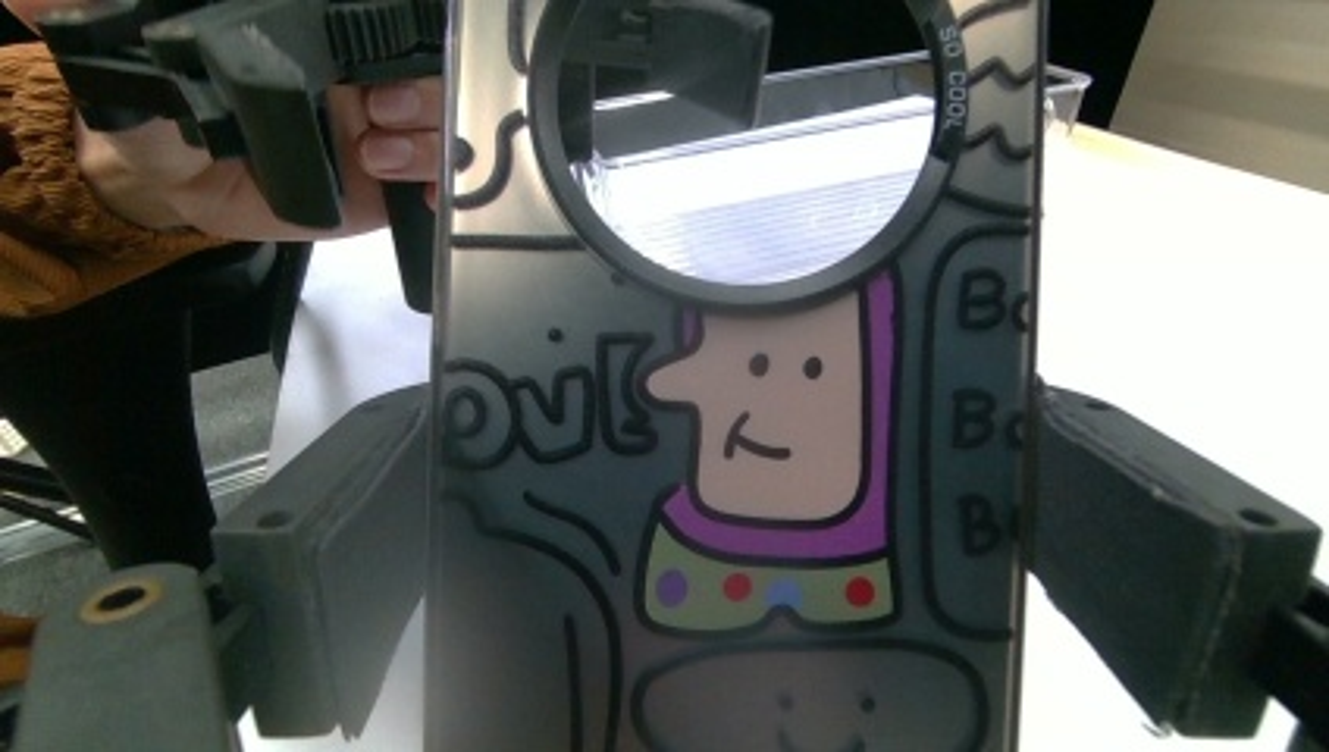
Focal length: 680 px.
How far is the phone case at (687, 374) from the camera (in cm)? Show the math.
Actual size ~ 6.8 cm
Endpoints: (437, 367), (1029, 384)
Size in pixels = sqrt((1029 - 437)**2 + (384 - 367)**2) = 592 px
Distance from the camera = focal length * actual size / size in pixels = 680 * 6.8 / 592 = 7.8 cm
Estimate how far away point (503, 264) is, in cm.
7.9
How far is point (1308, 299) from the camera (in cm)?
29.4
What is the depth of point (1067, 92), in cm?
33.9
